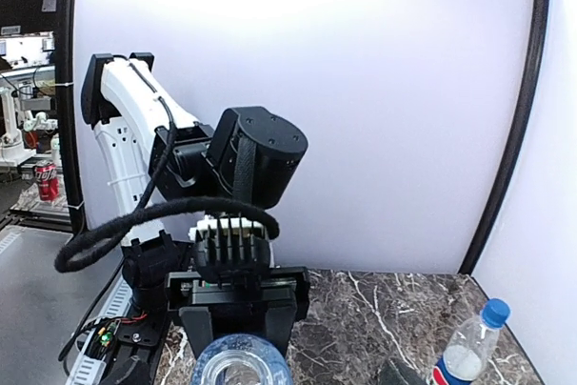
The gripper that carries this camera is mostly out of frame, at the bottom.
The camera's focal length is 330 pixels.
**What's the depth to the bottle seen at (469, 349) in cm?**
about 29.1 centimetres

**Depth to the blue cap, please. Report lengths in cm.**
about 26.8 centimetres

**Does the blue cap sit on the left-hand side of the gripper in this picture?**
no

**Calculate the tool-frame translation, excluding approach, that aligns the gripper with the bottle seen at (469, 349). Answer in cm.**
right 22.9 centimetres and down 17.5 centimetres

